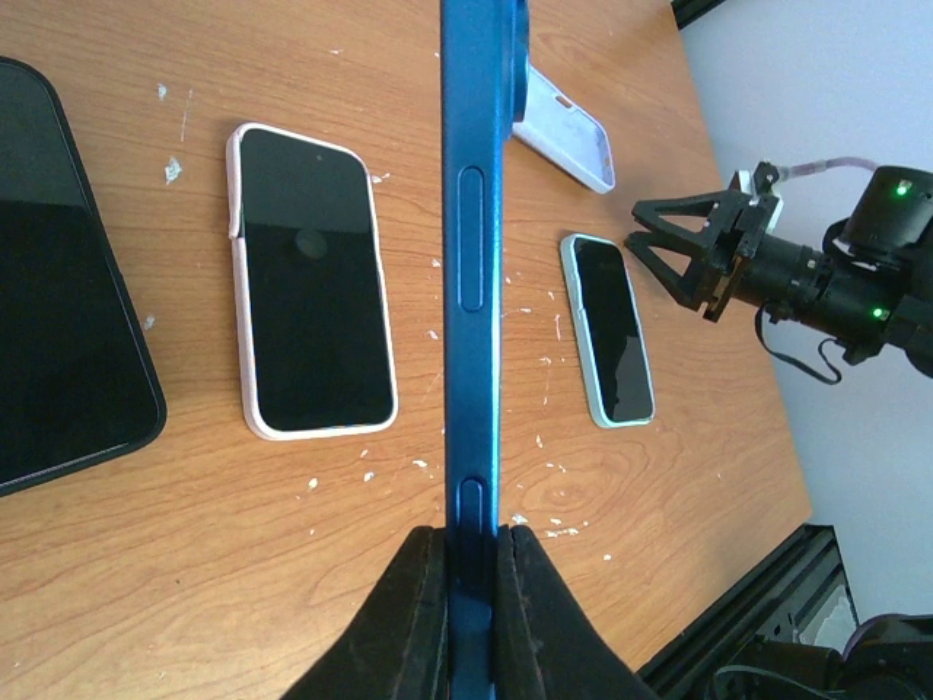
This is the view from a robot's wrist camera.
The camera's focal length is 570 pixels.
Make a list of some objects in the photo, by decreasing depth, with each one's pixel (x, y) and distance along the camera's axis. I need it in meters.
- white phone case: [553, 124], 0.467 m
- black smartphone: [614, 362], 0.436 m
- white phone case: [579, 318], 0.425 m
- black smartphone: [315, 343], 0.265 m
- black smartphone: [79, 388], 0.196 m

